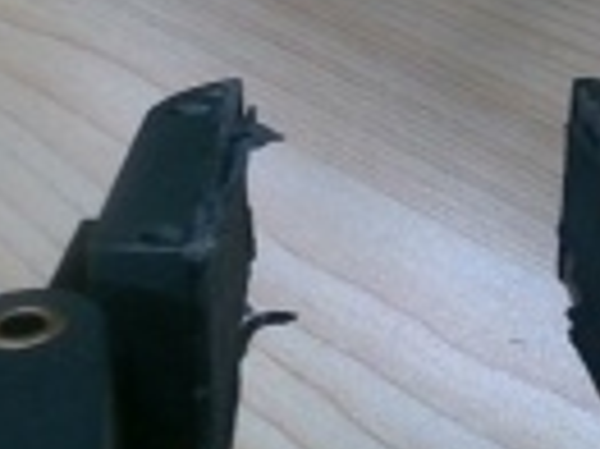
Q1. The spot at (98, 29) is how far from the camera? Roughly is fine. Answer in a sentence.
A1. The camera sees the spot at (98, 29) at a depth of 0.23 m.

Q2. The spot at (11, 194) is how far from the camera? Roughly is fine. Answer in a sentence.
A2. The camera sees the spot at (11, 194) at a depth of 0.22 m.

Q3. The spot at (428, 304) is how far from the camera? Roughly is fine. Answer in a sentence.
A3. The camera sees the spot at (428, 304) at a depth of 0.19 m.

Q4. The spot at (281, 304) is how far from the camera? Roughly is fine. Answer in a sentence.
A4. The camera sees the spot at (281, 304) at a depth of 0.19 m.

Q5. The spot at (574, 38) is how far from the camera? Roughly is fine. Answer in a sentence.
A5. The camera sees the spot at (574, 38) at a depth of 0.20 m.

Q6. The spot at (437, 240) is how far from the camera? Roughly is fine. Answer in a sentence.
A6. The camera sees the spot at (437, 240) at a depth of 0.19 m.

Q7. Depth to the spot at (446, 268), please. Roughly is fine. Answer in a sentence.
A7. The range from the camera to the spot at (446, 268) is 0.19 m.

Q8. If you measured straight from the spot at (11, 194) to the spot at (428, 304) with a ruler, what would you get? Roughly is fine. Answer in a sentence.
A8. A string stretched from the spot at (11, 194) to the spot at (428, 304) would measure 0.10 m.

